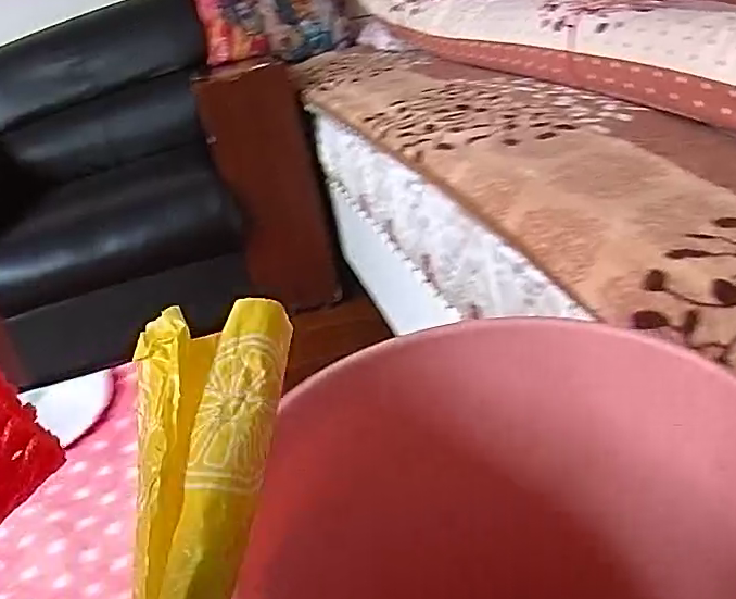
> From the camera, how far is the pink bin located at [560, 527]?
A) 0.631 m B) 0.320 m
B) 0.320 m
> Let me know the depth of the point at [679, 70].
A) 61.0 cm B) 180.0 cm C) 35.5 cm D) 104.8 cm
A) 61.0 cm
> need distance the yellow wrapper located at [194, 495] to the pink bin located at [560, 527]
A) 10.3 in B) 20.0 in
A) 10.3 in
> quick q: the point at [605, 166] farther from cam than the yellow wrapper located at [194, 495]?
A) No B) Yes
B) Yes
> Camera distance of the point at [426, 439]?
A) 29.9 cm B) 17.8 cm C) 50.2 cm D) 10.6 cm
A) 29.9 cm
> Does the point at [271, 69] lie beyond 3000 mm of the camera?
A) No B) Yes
A) No
